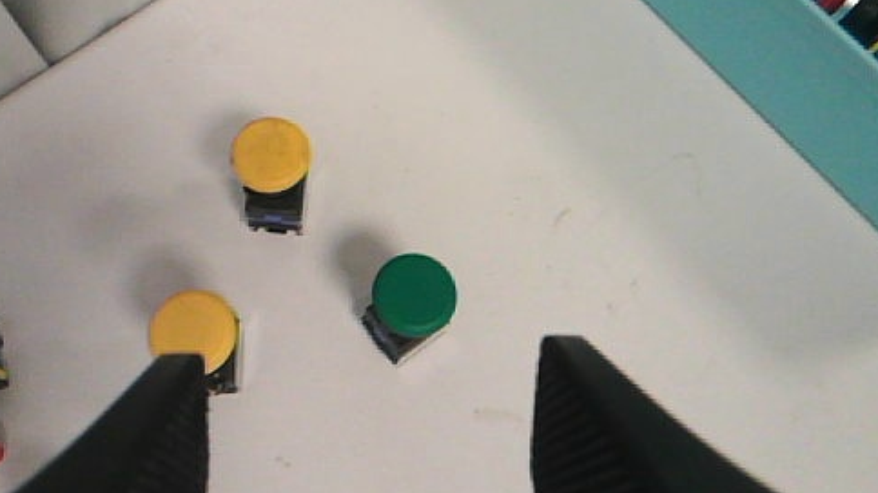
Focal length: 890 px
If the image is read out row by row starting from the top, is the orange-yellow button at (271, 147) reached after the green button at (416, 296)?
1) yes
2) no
2
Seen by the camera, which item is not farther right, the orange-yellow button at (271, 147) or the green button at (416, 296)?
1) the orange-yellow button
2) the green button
1
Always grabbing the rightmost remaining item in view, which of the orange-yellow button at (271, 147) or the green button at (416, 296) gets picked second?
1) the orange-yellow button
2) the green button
1
